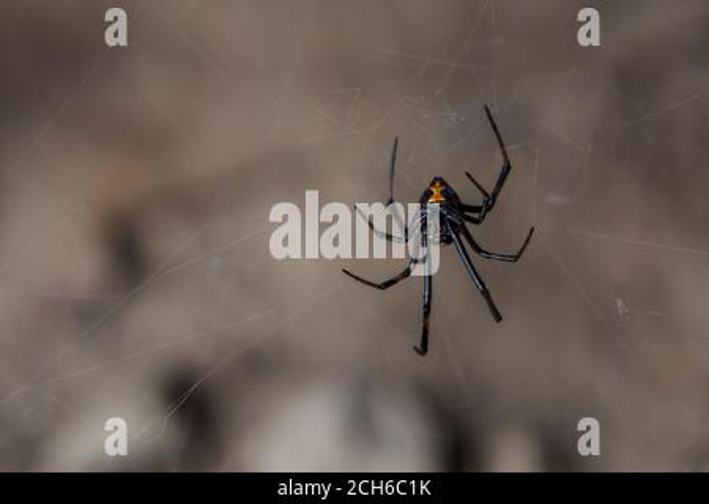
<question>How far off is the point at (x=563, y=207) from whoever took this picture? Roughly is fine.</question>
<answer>About 149 mm.</answer>
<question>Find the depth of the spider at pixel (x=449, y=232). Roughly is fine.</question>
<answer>About 140 mm.</answer>
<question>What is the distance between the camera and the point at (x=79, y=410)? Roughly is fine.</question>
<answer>About 151 mm.</answer>
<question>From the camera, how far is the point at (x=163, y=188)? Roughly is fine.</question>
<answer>About 149 mm.</answer>
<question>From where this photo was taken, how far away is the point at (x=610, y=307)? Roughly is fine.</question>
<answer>About 151 mm.</answer>
